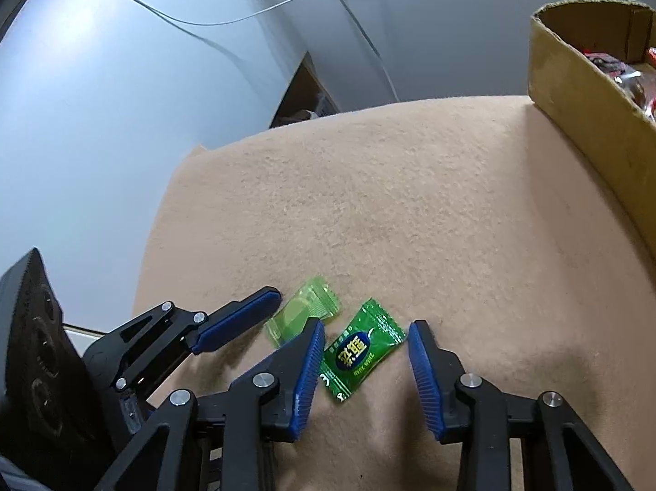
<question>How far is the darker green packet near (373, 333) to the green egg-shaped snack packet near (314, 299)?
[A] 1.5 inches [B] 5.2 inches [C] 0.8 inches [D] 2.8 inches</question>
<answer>A</answer>
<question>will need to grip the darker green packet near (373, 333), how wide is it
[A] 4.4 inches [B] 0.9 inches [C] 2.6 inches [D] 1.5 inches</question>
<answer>B</answer>
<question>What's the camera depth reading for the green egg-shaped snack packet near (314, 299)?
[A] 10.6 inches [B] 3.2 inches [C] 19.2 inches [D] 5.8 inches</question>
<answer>D</answer>
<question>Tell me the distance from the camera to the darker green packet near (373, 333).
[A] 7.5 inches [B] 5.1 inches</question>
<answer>B</answer>
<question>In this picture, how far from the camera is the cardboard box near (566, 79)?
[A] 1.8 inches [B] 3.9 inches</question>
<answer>B</answer>
